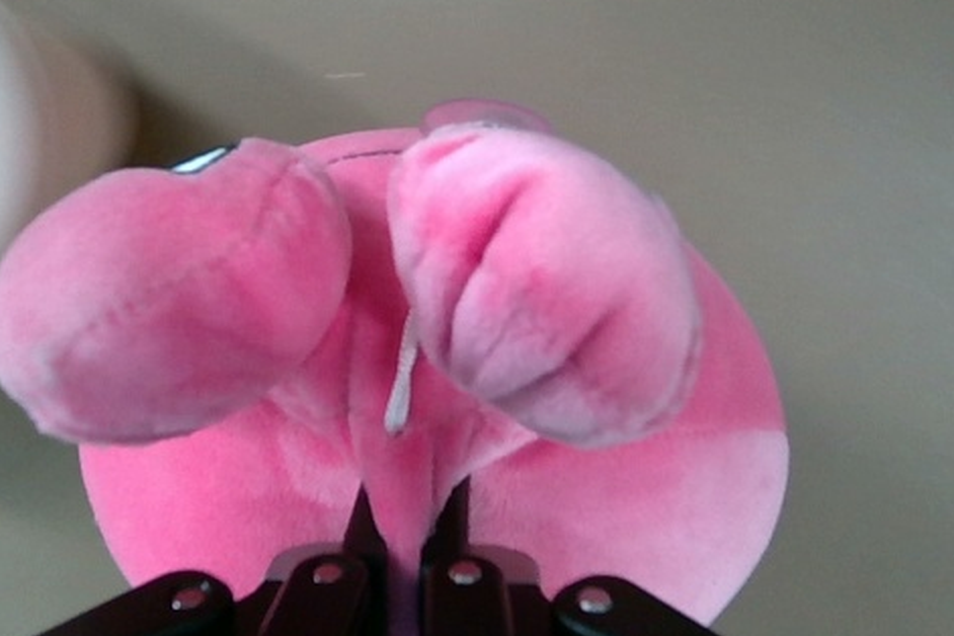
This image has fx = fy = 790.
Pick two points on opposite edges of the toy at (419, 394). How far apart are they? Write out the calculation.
Real size ≈ 16.5 cm
Edges: (90, 494), (733, 299)
Size in the image = √((733 − 90)² + (494 − 299)²) = 672 px
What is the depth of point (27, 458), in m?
0.42
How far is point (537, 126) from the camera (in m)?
0.38
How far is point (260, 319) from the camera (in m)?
0.15
